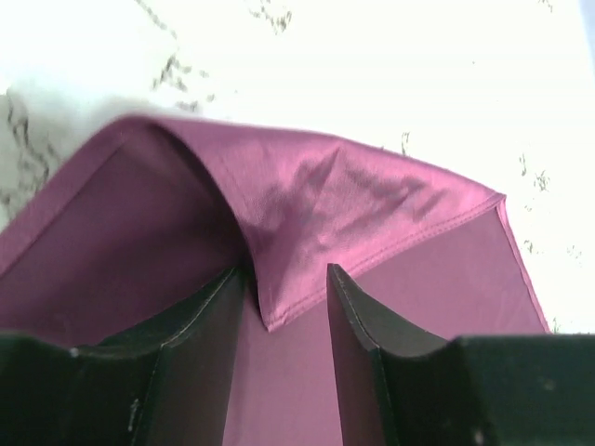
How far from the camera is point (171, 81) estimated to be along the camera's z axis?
12.2 centimetres

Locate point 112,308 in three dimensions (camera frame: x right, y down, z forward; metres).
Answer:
(-0.063, 0.027, 0.121)

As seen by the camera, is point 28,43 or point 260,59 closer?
point 28,43

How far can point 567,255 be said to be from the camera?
363 millimetres

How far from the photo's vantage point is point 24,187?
0.349 ft

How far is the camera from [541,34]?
24.2 cm

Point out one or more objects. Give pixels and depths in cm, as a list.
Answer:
- folded napkin (372, 200): 17.0 cm

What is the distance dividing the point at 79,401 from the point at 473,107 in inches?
9.37

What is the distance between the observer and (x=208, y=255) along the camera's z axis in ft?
0.46

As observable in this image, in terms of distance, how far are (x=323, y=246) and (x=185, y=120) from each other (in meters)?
0.08

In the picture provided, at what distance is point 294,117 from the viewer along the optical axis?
0.15 metres

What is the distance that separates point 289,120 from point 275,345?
101 millimetres

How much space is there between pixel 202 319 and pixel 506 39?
0.799ft

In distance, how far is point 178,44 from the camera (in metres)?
0.12

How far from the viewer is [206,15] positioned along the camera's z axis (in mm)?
123

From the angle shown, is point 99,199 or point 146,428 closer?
point 146,428

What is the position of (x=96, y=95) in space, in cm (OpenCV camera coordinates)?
(-6.3, -4.1, 11.1)

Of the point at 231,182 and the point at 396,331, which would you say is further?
the point at 231,182
